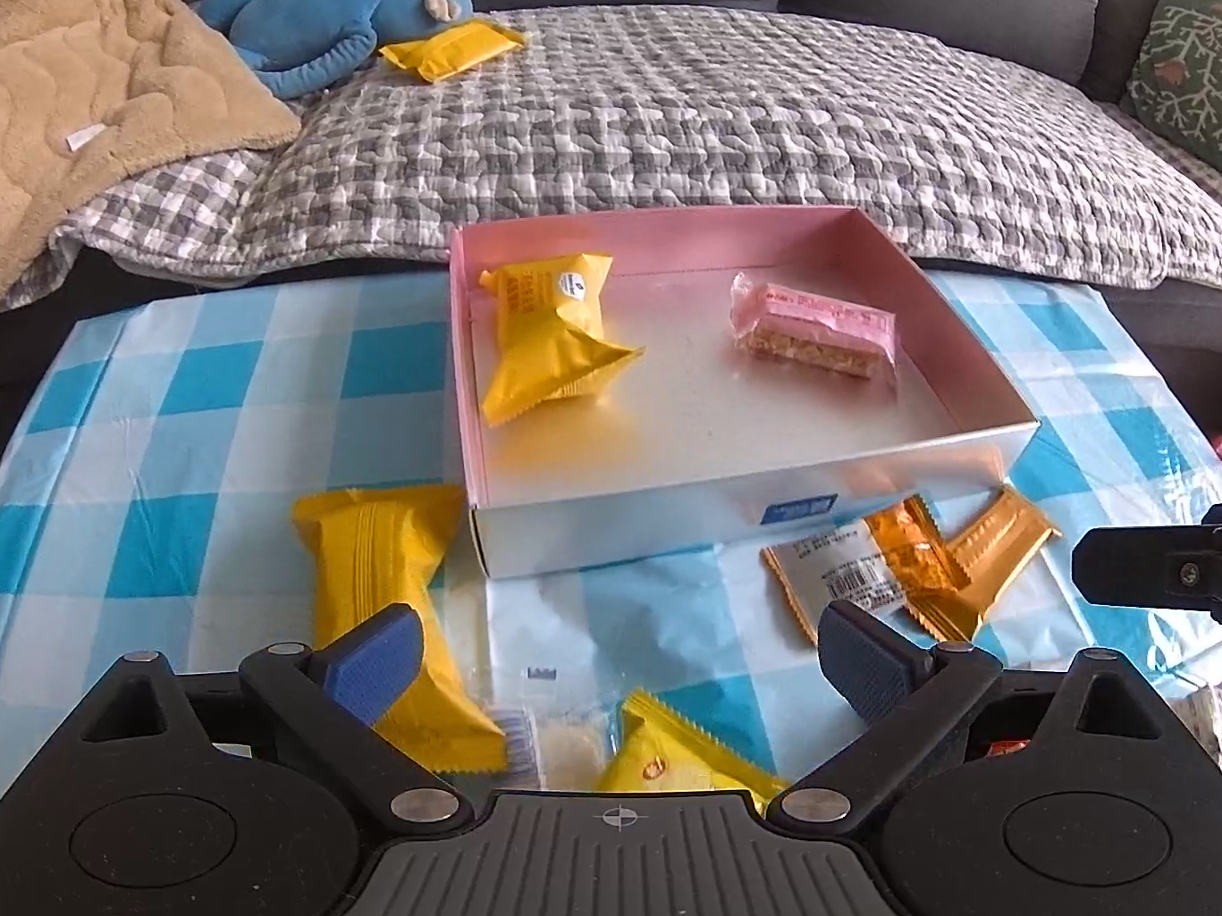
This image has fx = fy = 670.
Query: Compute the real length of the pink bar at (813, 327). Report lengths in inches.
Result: 3.5 in
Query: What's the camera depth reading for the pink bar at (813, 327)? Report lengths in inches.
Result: 12.7 in
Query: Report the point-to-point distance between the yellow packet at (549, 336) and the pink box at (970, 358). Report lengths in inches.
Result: 8.3 in
